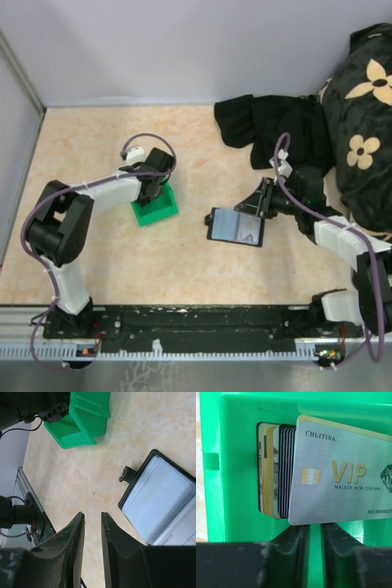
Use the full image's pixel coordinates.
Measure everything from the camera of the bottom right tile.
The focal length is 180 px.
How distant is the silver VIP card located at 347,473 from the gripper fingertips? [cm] 5.8
